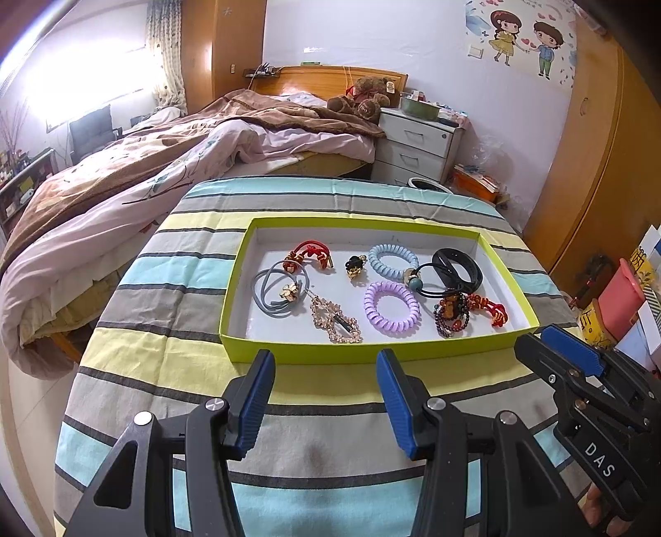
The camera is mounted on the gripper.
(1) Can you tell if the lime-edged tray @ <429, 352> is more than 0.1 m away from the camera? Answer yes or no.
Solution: Yes
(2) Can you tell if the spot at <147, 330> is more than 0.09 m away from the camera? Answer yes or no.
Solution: Yes
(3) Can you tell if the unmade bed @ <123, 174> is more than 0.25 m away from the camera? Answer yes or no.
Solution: Yes
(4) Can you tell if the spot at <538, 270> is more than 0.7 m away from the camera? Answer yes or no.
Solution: No
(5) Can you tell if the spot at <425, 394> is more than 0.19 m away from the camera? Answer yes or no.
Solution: No
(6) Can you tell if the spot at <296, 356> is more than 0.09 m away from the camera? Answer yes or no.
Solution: Yes
